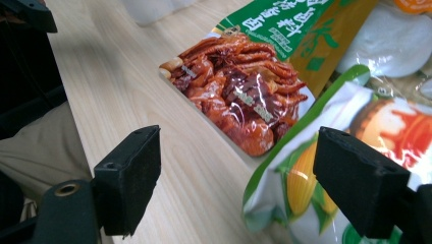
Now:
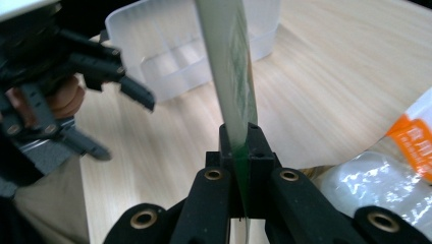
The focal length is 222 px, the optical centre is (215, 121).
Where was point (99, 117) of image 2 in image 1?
[80, 47]
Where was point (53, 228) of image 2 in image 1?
[37, 172]
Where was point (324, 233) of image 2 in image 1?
on the gripper
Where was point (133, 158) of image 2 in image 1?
[121, 69]
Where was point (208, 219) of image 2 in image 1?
on the gripper
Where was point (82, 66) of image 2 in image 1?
out of view
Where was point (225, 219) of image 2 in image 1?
on the gripper
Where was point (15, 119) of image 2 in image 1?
out of view
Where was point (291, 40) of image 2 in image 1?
out of view
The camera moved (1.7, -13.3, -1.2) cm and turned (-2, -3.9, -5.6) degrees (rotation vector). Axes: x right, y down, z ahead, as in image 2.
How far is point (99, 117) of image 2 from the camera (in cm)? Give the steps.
Same point in image 1: (80, 47)
Lens distortion: small
Corrected for the turn = (80, 47) rotated by (2, 3.9, 5.6) degrees = (106, 29)
Parallax in y = 29 − 117 = -88 px
Pixels from centre = 29 − 121 = -92 px
Depth = (focal length × move down − pixels from centre × move ahead) / parallax = (222 × (-13.3) − (-92) × (-1.2)) / (-88) = (-2952.6 − 110.4) / (-88) = -3063 / (-88) = 34.8 cm
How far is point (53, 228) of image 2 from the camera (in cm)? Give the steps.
Same point in image 1: (37, 172)
Lens distortion: small
Corrected for the turn = (37, 172) rotated by (2, 3.9, 5.6) degrees = (58, 146)
Parallax in y = 146 − 228 = -82 px
Pixels from centre = 146 − 121 = 25 px
Depth = (focal length × move down − pixels from centre × move ahead) / parallax = (222 × (-13.3) − 25 × (-1.2)) / (-82) = (-2952.6 − (-30)) / (-82) = -2922.6 / (-82) = 35.6 cm
